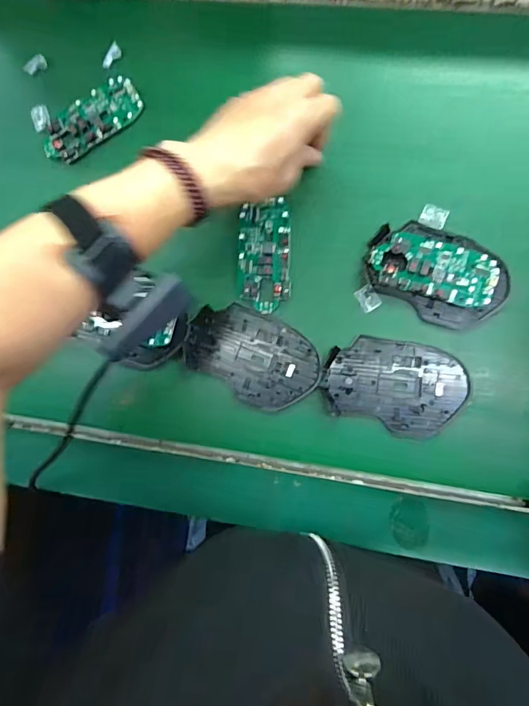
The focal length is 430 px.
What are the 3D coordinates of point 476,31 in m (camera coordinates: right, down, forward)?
(0.180, -0.272, 0.365)

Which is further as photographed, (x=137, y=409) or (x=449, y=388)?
(x=137, y=409)

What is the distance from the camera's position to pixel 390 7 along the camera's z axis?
1.221 feet

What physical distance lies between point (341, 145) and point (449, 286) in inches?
7.37

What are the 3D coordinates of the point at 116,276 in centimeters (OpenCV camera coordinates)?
(-9.1, -4.7, 26.5)

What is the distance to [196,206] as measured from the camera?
280 mm

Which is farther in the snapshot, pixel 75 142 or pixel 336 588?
pixel 75 142

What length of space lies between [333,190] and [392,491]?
0.986 feet

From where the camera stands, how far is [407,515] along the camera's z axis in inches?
13.61

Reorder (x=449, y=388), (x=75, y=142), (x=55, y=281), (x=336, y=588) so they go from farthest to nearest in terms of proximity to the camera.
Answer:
1. (x=75, y=142)
2. (x=449, y=388)
3. (x=55, y=281)
4. (x=336, y=588)

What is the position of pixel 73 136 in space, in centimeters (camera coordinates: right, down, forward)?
(-17.2, -19.4, 38.7)

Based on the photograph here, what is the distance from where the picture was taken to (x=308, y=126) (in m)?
0.305

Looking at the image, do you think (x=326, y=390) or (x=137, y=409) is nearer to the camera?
(x=326, y=390)

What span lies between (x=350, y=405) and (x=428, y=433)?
0.216 ft

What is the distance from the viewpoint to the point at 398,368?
356mm

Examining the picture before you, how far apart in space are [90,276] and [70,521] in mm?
513

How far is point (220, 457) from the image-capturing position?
37.1 centimetres

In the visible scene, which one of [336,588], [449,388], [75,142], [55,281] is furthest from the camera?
[75,142]

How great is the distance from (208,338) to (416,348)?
175mm

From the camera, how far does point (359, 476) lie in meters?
0.357

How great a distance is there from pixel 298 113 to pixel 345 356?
184 millimetres

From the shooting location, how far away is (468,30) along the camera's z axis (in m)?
0.366

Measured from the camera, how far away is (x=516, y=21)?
355 millimetres
